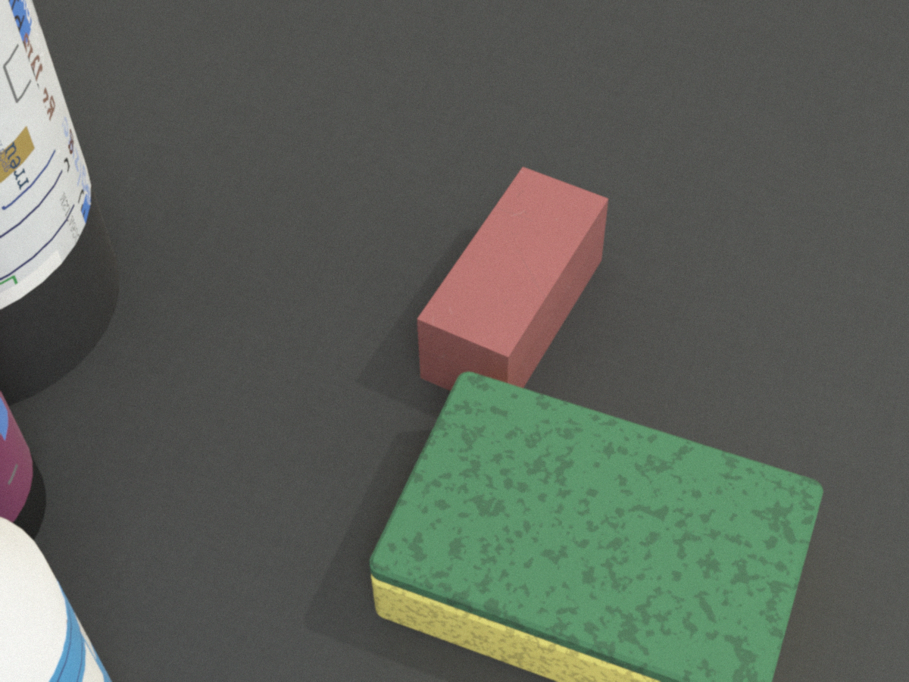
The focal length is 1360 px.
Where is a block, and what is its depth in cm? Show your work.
Position in the image: (513, 283)
Opposite edges: (448, 389), (573, 185)
Size in pixels = √((573 − 448)² + (389 − 185)²) = 239 px
Actual size ≈ 7.2 cm
Distance = focal length × actual size ÷ size in pixels = 1360 × 7.2 ÷ 239 = 41.0 cm
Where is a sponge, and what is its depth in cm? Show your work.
Position in the image: (592, 544)
Opposite edges: (402, 491), (789, 613)
Size in pixels = √((789 − 402)² + (613 − 491)²) = 406 px
Actual size ≈ 10.0 cm
Distance = focal length × actual size ÷ size in pixels = 1360 × 10.0 ÷ 406 = 33.5 cm
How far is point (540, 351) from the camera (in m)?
0.40
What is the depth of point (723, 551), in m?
0.34
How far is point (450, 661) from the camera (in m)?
0.35
